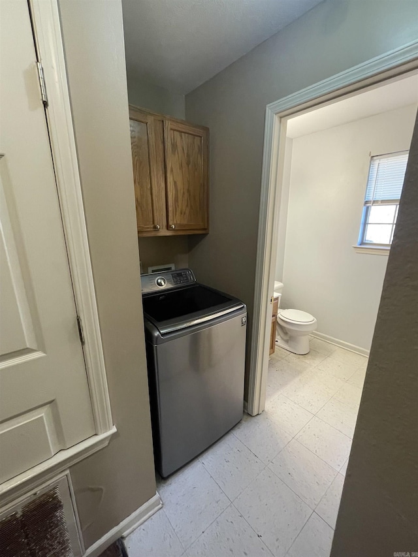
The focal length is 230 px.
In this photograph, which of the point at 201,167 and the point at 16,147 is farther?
the point at 201,167

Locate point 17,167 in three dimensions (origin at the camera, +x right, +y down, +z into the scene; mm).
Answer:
(-505, -294, 617)

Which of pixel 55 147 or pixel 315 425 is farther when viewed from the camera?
pixel 315 425

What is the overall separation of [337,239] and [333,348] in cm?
127

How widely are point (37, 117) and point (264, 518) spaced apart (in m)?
1.93

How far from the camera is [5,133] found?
1.93ft

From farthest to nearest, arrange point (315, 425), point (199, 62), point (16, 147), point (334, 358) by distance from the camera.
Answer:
point (334, 358), point (315, 425), point (199, 62), point (16, 147)

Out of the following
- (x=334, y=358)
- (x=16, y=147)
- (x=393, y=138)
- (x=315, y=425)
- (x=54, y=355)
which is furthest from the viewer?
(x=334, y=358)

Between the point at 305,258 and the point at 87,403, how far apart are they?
2733 millimetres

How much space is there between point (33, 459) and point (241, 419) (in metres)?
1.36

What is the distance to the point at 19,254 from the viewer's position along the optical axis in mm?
662

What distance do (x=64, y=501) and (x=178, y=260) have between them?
1.60 m

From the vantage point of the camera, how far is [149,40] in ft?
4.17

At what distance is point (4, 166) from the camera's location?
1.98 ft

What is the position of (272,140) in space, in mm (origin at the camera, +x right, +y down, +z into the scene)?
(365, -794, 1338)

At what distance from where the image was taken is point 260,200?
57.3 inches

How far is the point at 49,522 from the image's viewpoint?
87 cm

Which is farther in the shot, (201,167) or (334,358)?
(334,358)

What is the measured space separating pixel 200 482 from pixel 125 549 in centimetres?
45

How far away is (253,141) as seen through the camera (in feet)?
4.75

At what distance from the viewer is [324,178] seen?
102 inches

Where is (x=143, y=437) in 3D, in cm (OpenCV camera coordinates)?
(-31, 75, 110)

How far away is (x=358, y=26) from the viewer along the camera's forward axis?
999mm
